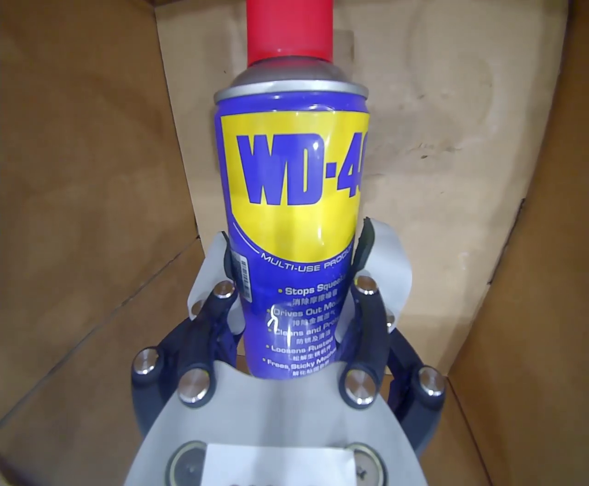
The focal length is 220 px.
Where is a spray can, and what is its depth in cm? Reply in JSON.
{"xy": [291, 122], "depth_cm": 6.3}
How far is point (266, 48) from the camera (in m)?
0.073
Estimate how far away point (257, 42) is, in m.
0.074
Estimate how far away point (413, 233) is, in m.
0.137
